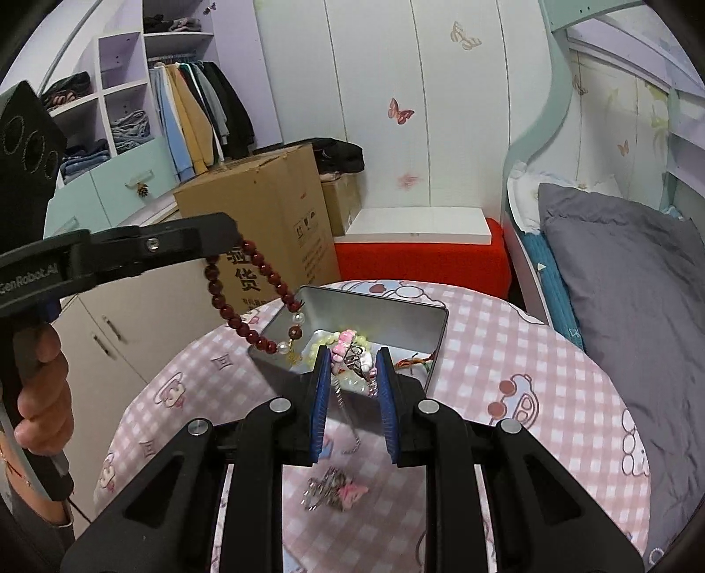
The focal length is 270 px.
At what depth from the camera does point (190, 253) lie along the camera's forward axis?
0.319 ft

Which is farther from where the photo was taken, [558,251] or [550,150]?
[550,150]

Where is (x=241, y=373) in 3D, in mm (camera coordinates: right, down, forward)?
(-120, 94, 269)

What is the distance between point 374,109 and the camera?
1066mm

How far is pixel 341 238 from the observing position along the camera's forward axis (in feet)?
3.893

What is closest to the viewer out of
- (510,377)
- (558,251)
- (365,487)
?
(365,487)

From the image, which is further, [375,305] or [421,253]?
[421,253]

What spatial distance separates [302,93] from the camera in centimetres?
107.6

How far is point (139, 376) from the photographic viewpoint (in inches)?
27.48

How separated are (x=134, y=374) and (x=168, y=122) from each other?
37.52 inches

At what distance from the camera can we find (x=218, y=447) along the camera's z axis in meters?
0.062

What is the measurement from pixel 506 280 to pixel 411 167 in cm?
68.3

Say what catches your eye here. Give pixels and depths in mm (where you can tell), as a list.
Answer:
- open metal tin (388, 315): 240 mm
- red-and-yellow cord (414, 362)
- pink checked table (529, 353): 227 mm
- silver chain (348, 353)

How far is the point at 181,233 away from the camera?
9.0 centimetres

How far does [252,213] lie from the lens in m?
0.744

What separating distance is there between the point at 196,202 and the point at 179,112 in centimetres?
45.4

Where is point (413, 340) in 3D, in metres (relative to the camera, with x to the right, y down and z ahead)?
(0.057, 0.050, 0.247)

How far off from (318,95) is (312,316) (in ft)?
4.073
